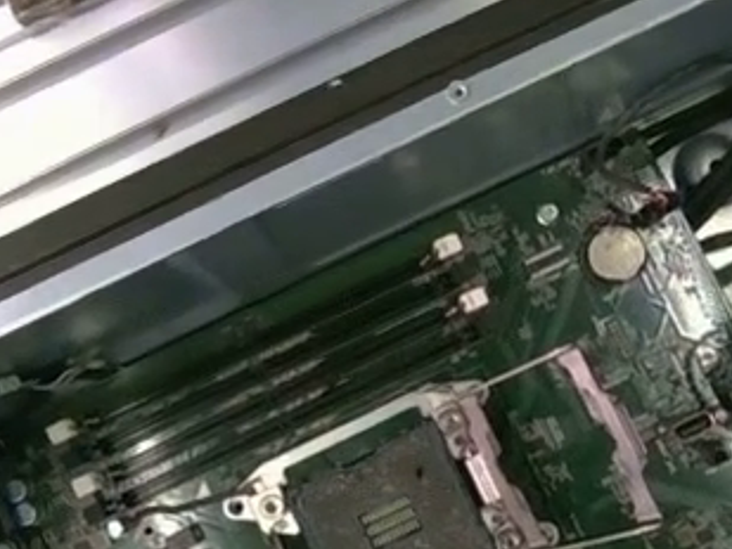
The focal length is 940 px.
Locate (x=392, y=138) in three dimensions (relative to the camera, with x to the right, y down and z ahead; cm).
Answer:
(0.5, -2.7, 19.4)

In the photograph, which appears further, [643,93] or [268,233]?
[643,93]

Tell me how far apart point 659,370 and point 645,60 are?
119 millimetres

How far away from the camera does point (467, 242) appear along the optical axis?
340 mm

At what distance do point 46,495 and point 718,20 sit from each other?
266mm

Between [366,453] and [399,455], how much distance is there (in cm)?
1.2

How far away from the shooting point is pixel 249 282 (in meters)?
0.312

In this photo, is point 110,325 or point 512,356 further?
point 512,356

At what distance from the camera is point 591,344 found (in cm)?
33.4

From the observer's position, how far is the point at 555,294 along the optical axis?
33.7cm

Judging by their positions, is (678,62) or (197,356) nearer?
(678,62)

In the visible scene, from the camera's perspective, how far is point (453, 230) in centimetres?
34.0

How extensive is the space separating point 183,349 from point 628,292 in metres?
0.160

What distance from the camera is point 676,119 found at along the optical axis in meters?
0.357

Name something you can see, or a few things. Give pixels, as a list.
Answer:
- cpu cover (600, 434)

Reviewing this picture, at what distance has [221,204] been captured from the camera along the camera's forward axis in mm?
193

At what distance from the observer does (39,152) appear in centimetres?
37.3

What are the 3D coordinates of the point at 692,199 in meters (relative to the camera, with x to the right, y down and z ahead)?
(0.121, -0.027, 0.350)
